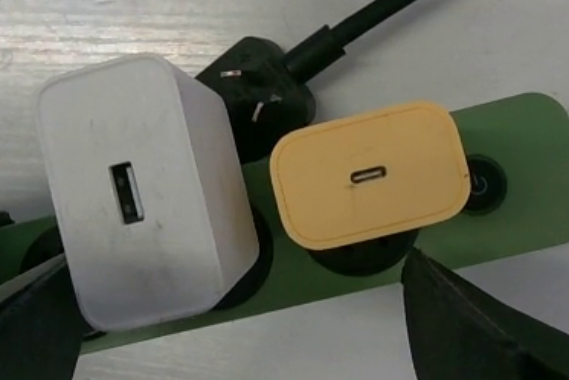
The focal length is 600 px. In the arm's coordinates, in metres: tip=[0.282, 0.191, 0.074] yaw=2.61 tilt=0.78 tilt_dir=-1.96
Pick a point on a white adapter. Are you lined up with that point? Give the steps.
White adapter: at (136, 138)
Where the gripper would land if lowered straight down: (244, 266)
Error right in the image ≈ -0.016 m
Error up in the image ≈ 0.031 m
Image right, in the arm's axes = (cos(yaw), sin(yaw)) = (cos(2.61), sin(2.61)) = (-0.862, 0.507)
Image up, in the arm's axes = (-sin(yaw), cos(yaw)) = (-0.507, -0.862)
Move = error right × image right + error up × image up = -0.016 × (-0.862, 0.507) + 0.031 × (-0.507, -0.862) = (-0.002, -0.035) m
New position = tip + move = (0.282, 0.191) + (-0.002, -0.035) = (0.280, 0.156) m
Length of the move = √((-0.002)² + (-0.035)²) = 0.035 m
Lined up (within 0.02 m)? 0.035 ≥ 0.02, so no
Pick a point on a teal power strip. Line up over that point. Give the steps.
Teal power strip: at (522, 130)
Where the gripper would land if lowered straight down: (244, 266)
Error right in the image ≈ 0.074 m
Error up in the image ≈ 0.033 m
Image right, in the arm's axes = (cos(yaw), sin(yaw)) = (cos(2.61), sin(2.61)) = (-0.862, 0.507)
Image up, in the arm's axes = (-sin(yaw), cos(yaw)) = (-0.507, -0.862)
Move = error right × image right + error up × image up = 0.074 × (-0.862, 0.507) + 0.033 × (-0.507, -0.862) = (-0.081, 0.009) m
New position = tip + move = (0.282, 0.191) + (-0.081, 0.009) = (0.201, 0.200) m
Length of the move = √((-0.081)² + 0.009²) = 0.081 m
Lined up to begin with (within 0.02 m)? 0.081 ≥ 0.02, so no
